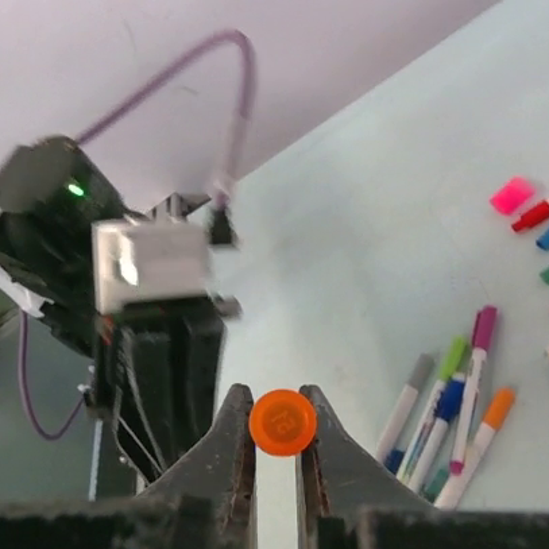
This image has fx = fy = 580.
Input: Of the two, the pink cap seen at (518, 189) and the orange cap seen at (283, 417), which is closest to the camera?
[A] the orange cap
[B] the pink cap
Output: [A]
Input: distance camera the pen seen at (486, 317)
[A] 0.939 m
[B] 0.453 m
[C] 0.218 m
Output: [B]
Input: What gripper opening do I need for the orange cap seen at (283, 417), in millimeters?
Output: 13 mm.
